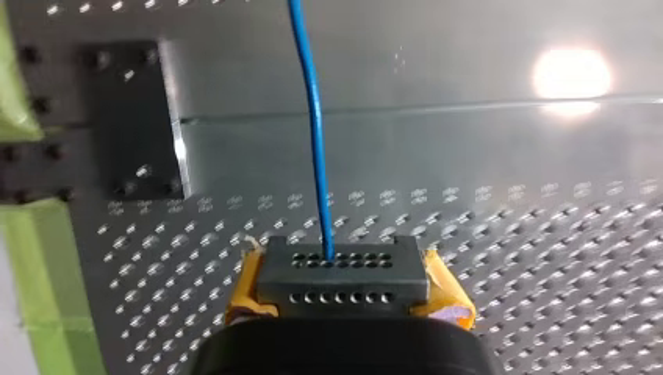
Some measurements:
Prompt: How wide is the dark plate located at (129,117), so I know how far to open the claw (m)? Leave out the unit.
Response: 0.053

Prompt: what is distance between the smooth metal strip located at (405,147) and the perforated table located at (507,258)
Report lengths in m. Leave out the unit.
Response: 0.100

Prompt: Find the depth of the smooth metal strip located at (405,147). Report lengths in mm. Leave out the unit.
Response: 292

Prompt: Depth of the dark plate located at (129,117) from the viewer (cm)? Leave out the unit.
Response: 29.4

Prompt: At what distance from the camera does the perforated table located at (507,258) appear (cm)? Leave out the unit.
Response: 30.9

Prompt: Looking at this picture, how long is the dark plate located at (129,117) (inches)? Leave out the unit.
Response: 3.8

